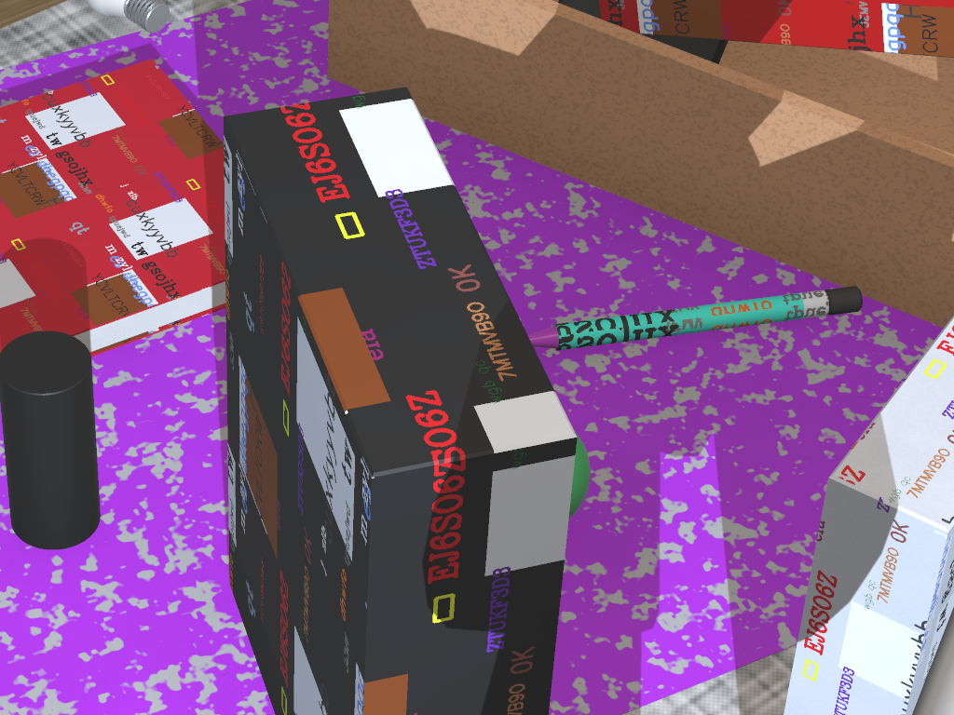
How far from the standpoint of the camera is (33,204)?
1.114 meters

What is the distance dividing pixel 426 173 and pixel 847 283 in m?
0.323

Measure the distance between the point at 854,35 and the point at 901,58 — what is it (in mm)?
79

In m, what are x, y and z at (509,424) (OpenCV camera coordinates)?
(0.008, 0.018, 0.767)

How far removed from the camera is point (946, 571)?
80.5 cm

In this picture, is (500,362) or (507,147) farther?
(507,147)

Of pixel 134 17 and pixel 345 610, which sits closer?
pixel 345 610

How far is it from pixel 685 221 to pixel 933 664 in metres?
0.651

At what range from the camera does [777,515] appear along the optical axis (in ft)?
3.393

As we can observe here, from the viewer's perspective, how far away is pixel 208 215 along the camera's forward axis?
1.114 meters

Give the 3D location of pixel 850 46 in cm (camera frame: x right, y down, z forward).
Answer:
(14.8, -12.4, 115.7)

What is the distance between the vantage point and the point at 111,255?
1.095 m

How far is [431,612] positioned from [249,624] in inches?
7.42

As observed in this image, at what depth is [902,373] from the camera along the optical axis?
42.94 inches

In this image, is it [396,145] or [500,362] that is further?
[396,145]

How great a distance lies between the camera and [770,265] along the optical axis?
3.712 feet

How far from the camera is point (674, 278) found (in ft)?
3.684

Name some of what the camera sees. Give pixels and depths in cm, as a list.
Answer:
- cylinder (49,439): 96.8 cm
- pen (699,318): 109.5 cm
